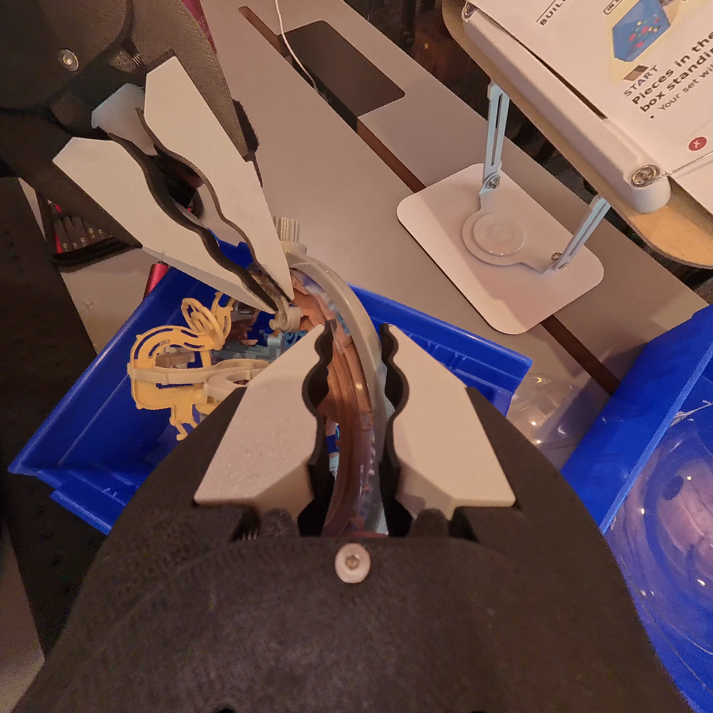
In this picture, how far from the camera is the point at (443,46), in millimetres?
1822 mm.
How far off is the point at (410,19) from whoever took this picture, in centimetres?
201.5 cm.
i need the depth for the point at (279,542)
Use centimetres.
5.2 cm.
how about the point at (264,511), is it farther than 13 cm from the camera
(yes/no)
No.
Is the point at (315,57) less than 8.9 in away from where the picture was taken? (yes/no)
No.
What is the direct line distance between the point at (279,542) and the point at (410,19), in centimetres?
305.1 cm.
